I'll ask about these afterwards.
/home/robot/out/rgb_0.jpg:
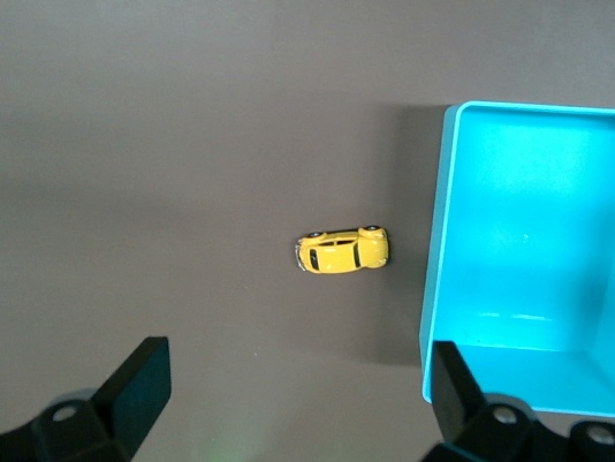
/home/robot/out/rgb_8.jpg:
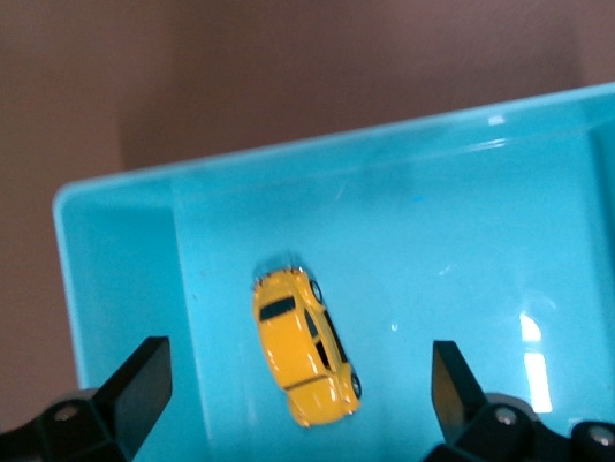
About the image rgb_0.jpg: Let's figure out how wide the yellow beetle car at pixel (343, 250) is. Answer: 0.046 meters
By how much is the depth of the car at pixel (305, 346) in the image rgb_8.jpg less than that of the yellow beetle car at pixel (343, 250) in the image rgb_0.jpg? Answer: 0.215 meters
